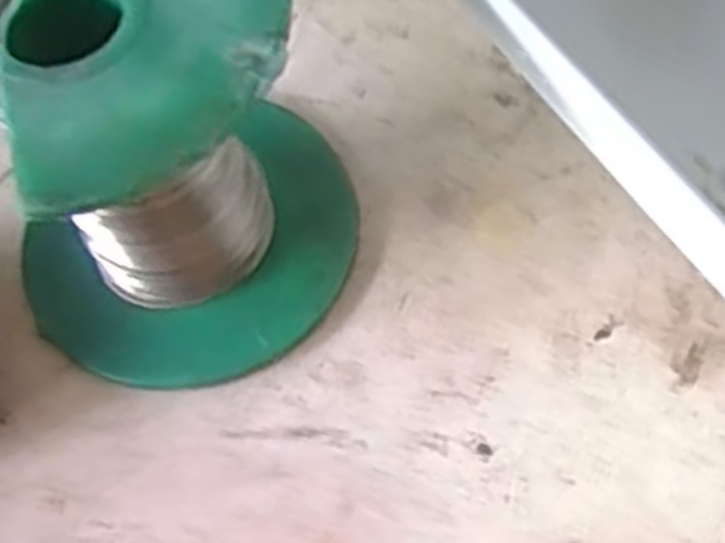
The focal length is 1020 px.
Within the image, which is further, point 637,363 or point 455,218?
point 455,218

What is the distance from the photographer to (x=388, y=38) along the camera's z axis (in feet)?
0.808

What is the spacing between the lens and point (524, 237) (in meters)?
0.216

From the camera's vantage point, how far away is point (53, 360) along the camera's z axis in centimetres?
21.8

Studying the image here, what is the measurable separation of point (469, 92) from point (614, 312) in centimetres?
6.2

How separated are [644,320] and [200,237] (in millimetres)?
89

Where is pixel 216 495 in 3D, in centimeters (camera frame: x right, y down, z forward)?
(-2.7, 4.3, 19.5)

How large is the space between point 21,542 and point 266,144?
0.308ft

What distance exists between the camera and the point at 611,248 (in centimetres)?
21.2

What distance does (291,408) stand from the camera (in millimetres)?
206

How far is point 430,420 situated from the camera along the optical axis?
0.199m

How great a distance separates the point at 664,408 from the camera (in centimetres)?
19.3

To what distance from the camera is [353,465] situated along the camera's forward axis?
0.198m

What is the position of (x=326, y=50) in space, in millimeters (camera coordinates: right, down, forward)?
(-7, -48, 241)

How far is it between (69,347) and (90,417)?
0.015 metres

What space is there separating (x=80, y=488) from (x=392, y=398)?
6.3 cm

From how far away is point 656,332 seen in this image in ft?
0.659

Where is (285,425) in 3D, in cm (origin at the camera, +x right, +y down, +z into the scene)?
(-1.5, 3.1, 20.5)

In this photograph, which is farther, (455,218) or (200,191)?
(455,218)
